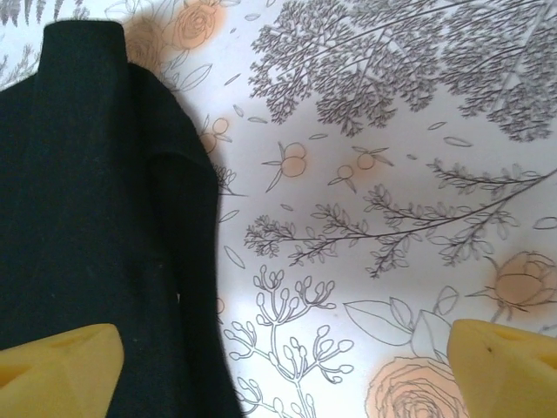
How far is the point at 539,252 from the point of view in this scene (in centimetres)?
10.9

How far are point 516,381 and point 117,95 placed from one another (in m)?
0.163

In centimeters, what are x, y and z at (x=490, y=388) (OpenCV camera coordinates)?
(4.8, 4.1, 7.7)

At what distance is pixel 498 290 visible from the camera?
0.112 metres

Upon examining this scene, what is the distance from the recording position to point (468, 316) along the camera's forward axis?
114 mm

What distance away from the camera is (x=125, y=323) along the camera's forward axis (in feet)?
0.457

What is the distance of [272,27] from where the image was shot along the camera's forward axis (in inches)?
6.25

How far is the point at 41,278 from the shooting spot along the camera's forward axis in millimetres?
159

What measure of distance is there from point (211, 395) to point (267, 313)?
0.042m

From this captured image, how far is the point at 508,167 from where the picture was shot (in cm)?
11.5

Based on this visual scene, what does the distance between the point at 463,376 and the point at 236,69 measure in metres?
0.151

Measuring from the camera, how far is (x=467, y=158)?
120mm

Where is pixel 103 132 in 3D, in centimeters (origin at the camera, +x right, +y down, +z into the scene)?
(-7.4, -3.2, 14.0)

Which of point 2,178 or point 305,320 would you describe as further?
point 2,178

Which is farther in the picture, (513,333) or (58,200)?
(58,200)

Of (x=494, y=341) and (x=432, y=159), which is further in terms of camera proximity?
(x=432, y=159)

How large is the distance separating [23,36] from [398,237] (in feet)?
0.929
